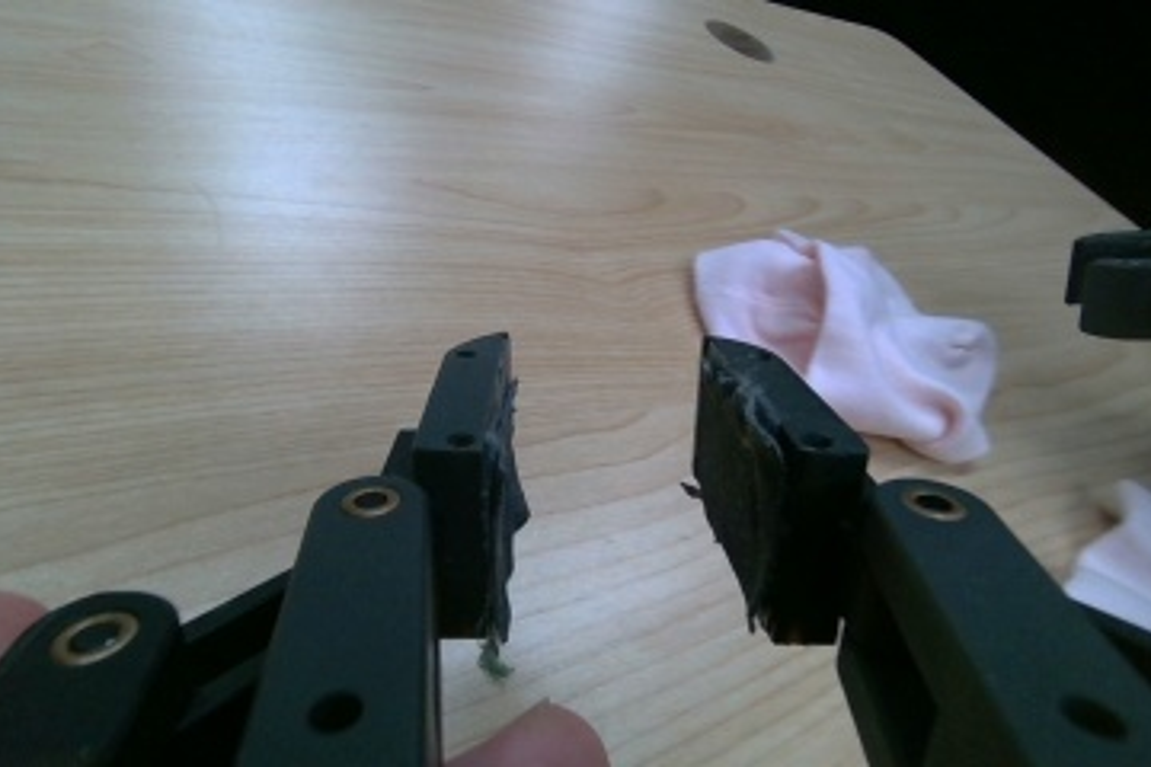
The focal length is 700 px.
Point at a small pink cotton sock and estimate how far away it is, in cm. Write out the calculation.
Position in the image: (804, 295)
Endpoints: (721, 250), (980, 415)
Size in pixels = √((980 - 721)² + (415 - 250)²) = 307 px
True size ≈ 9.8 cm
Depth = focal length · true size / size in pixels = 700 · 9.8 / 307 = 22.3 cm
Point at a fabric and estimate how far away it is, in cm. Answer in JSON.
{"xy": [1143, 576], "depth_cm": 20.2}
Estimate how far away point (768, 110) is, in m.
0.37
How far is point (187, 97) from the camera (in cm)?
19.9
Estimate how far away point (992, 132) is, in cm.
51.7
